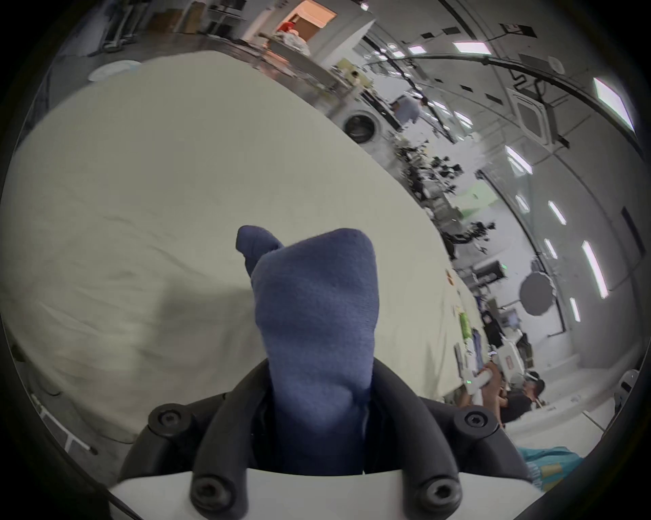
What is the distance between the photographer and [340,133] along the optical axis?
77.1 centimetres

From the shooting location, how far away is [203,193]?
22.3 cm

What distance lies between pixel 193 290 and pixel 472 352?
4.170ft

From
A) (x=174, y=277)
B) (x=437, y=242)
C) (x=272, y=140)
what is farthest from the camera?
(x=437, y=242)

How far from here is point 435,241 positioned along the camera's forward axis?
1.10m

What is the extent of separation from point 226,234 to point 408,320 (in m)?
0.46

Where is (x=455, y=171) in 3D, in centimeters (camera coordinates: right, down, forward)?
(340.9, -234.0, 396.6)

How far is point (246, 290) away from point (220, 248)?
0.204 ft

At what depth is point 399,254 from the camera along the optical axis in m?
0.58

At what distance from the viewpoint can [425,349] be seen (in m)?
0.47

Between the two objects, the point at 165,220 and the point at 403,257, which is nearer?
the point at 165,220

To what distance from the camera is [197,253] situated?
0.634 feet

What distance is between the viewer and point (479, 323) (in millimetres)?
2166

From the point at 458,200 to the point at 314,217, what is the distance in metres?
6.22

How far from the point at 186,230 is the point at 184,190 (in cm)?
6.2

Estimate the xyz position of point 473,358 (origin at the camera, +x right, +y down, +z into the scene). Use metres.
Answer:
(0.810, 0.537, 0.757)

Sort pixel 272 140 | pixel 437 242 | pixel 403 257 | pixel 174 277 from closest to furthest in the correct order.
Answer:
pixel 174 277, pixel 272 140, pixel 403 257, pixel 437 242

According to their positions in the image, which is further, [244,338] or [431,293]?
[431,293]

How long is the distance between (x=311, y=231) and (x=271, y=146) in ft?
0.74

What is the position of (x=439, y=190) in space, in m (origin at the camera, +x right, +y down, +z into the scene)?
(3.377, -2.089, 4.838)

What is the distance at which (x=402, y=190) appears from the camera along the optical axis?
3.495 ft

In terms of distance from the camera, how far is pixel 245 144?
31.6 centimetres

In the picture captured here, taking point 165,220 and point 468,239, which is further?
point 468,239
